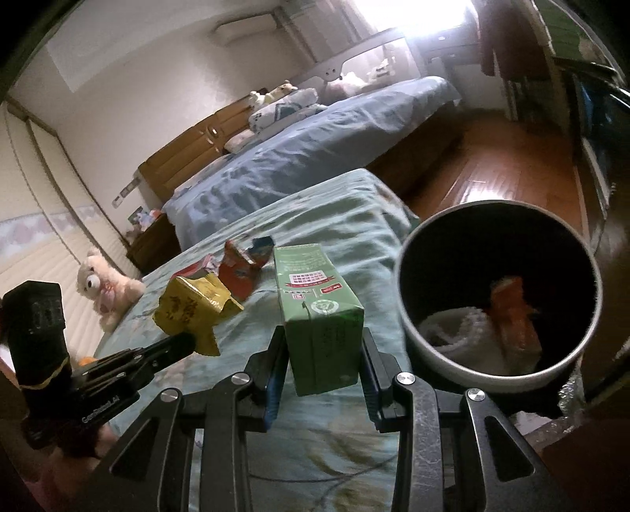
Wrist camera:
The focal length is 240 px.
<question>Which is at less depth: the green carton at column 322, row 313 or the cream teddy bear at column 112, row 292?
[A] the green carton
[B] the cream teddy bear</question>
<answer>[A] the green carton</answer>
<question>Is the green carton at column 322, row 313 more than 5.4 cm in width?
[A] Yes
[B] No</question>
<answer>[B] No</answer>
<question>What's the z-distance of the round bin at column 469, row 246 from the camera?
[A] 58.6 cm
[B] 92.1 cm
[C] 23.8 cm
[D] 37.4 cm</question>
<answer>[C] 23.8 cm</answer>
